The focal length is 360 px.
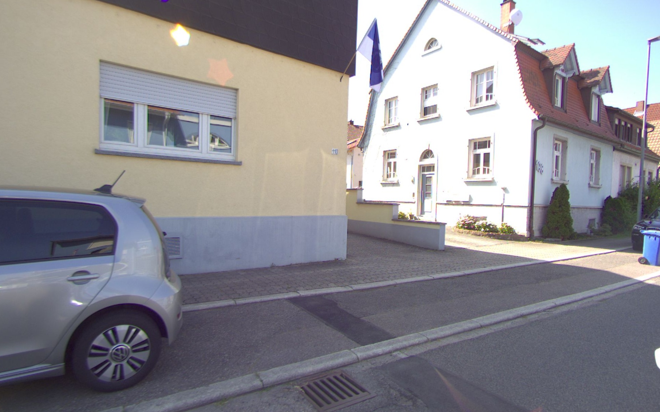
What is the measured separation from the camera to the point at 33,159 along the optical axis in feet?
16.3

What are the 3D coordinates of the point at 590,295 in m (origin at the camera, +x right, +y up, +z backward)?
(4.58, -1.52, -6.35)

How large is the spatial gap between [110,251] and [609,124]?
82.4ft

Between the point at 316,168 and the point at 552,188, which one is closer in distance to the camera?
the point at 316,168

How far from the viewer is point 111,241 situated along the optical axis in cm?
269

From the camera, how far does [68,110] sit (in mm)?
5186

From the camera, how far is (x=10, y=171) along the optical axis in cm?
484

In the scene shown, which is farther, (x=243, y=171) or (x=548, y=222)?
(x=548, y=222)

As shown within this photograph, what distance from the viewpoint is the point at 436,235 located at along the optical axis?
10589 mm

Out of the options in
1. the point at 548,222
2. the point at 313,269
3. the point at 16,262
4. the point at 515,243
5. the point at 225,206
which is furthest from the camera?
the point at 548,222

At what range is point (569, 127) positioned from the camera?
1555 centimetres

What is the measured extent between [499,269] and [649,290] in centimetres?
260

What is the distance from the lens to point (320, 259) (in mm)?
8023

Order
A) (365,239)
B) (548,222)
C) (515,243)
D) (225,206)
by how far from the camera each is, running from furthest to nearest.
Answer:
(548,222), (515,243), (365,239), (225,206)

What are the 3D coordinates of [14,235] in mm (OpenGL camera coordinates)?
(-2244, -201, -2517)

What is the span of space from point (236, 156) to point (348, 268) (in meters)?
3.06

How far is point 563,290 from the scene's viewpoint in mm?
6488

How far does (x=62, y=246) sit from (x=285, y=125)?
5.31m

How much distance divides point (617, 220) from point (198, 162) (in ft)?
67.2

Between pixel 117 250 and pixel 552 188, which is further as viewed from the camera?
pixel 552 188

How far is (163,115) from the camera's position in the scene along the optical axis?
10449mm

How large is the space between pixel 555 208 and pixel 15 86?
1625 cm

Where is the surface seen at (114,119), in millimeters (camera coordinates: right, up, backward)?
(-5872, 2263, -9679)
